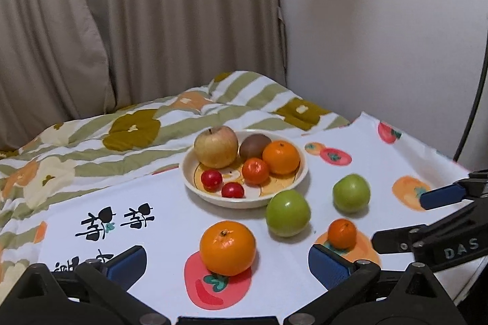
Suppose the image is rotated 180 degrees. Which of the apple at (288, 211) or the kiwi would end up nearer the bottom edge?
the kiwi
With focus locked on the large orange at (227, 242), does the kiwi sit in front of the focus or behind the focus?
behind the focus
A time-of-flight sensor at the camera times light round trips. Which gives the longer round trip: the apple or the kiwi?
the kiwi
